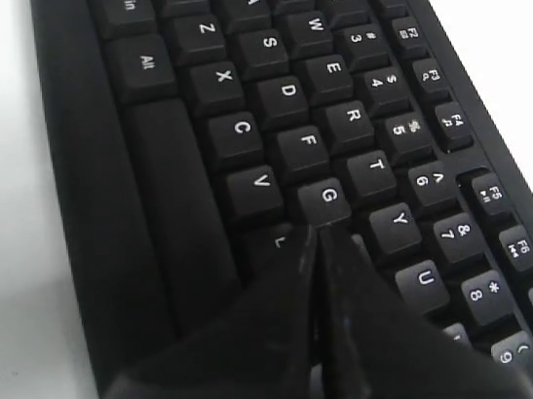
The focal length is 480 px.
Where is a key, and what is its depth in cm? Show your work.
Location: (141, 71)
Endpoints: (111, 74), (169, 63)
Apparent size = √((169 - 111)² + (74 - 63)²) = 59 px
Real size ≈ 1.7 cm
Depth = focal length · real size / apparent size = 480 · 1.7 / 59 = 13.8 cm
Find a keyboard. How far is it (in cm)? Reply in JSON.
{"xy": [246, 89], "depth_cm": 15.6}
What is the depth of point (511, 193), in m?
0.165
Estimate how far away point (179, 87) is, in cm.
15.1
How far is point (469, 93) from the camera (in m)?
0.179
